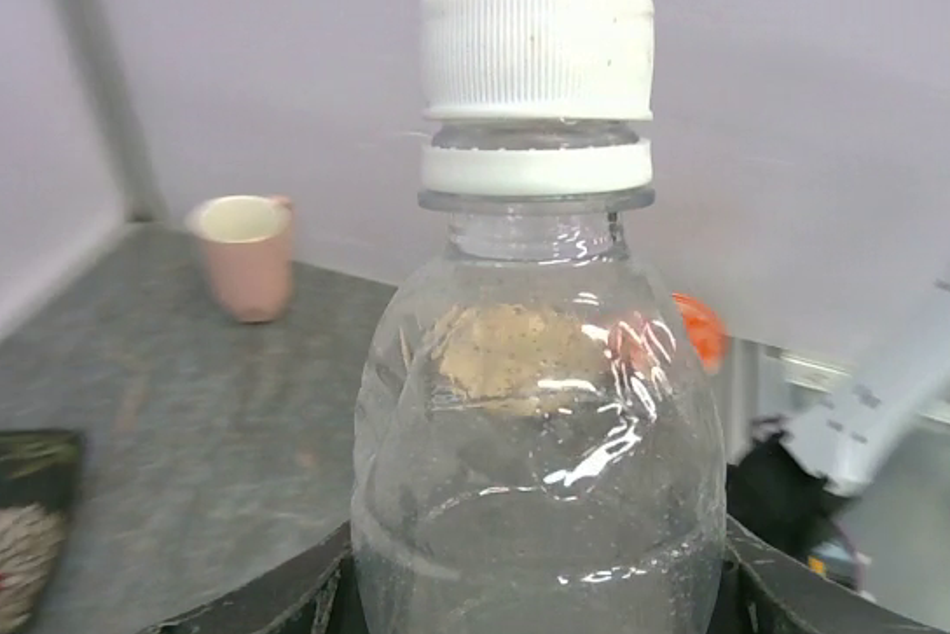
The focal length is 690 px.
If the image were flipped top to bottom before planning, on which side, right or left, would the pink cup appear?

left

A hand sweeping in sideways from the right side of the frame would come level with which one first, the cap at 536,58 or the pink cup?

the cap

